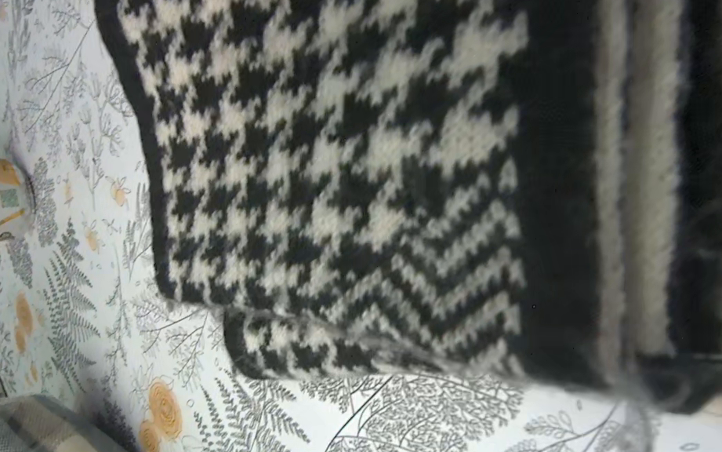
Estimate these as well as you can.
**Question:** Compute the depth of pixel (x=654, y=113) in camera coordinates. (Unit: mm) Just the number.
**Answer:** 115

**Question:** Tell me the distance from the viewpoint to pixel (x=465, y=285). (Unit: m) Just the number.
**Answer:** 0.129

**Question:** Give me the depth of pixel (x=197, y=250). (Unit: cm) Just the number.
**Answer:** 21.9

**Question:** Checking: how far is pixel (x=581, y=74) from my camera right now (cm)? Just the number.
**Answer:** 11.5

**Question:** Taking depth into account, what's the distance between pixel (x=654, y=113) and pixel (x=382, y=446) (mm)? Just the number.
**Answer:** 170

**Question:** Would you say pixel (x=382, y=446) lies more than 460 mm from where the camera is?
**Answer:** no

